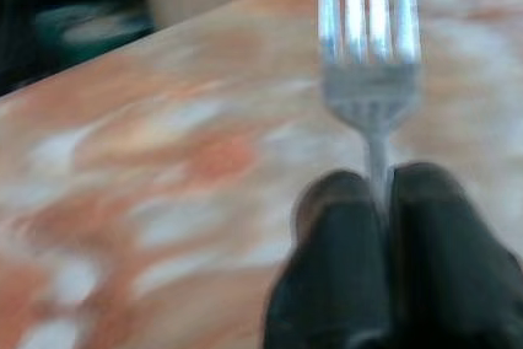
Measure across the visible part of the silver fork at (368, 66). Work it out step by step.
True size: about 2.3 cm
Opposite edges: (324, 70), (419, 63)
Size in the image = sqrt((419 - 324)^2 + (70 - 63)^2) = 95 px
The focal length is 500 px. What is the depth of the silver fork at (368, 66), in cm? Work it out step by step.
Depth = focal length * true size / size in the image = 500 * 2.3 / 95 = 12.1 cm
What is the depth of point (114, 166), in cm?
27.6
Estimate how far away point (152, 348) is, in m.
0.186
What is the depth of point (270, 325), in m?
0.074
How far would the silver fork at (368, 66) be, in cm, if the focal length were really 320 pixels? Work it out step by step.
Depth = focal length * true size / size in the image = 320 * 2.3 / 95 = 7.7 cm
